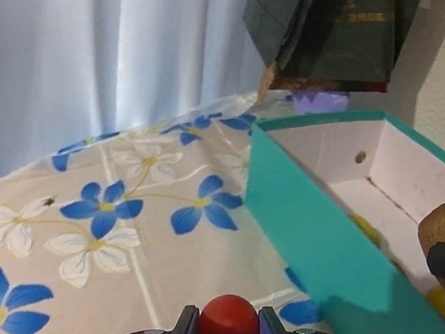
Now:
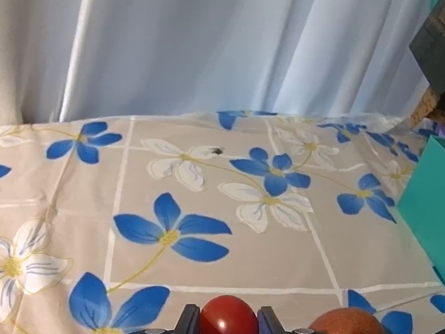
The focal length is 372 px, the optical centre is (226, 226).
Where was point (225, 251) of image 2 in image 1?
[47, 318]
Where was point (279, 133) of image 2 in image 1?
[116, 156]
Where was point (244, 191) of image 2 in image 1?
[69, 242]
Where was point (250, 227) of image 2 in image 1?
[71, 284]
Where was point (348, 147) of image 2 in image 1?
[193, 148]
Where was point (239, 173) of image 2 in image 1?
[67, 221]
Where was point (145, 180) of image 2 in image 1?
out of view
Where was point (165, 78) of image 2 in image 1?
out of view
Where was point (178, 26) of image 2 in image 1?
out of view
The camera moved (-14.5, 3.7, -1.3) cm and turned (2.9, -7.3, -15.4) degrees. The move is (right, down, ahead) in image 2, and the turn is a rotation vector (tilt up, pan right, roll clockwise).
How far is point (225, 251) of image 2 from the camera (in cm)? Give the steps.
Match in image 1: (47, 318)
Lens distortion: too large to triangulate
Estimated depth ≈ 33.8 cm
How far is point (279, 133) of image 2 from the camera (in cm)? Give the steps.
Match in image 1: (116, 156)
Lens distortion: too large to triangulate
Estimated depth ≈ 54.8 cm
